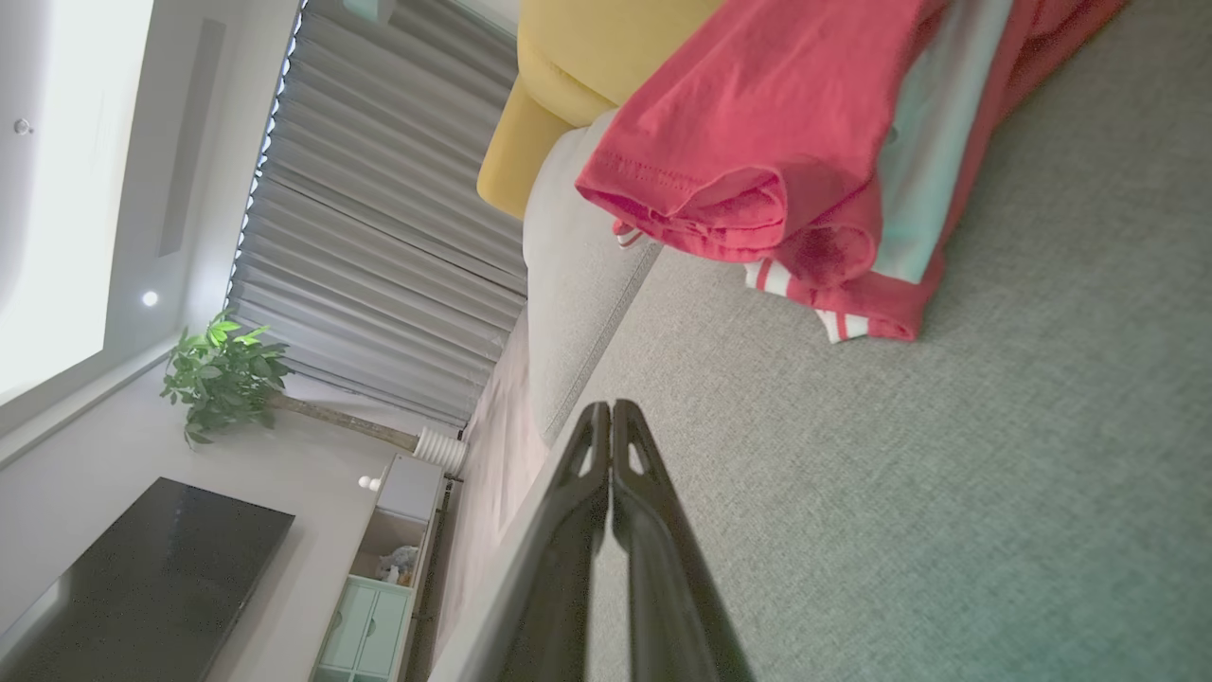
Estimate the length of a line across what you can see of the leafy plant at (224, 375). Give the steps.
Actual size ≈ 68.2 cm
Edge pixels: (211, 321), (237, 424)
Size in pixels = √((237 - 211)² + (424 - 321)²) = 106 px
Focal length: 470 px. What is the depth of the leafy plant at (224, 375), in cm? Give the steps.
Distance from the camera = focal length · actual size / size in pixels = 470 · 68.2 / 106 = 302.4 cm
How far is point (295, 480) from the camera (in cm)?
287.7
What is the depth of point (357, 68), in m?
2.943
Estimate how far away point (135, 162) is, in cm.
241.1
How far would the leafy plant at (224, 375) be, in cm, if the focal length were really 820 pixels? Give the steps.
Distance from the camera = focal length · actual size / size in pixels = 820 · 68.2 / 106 = 527.6 cm
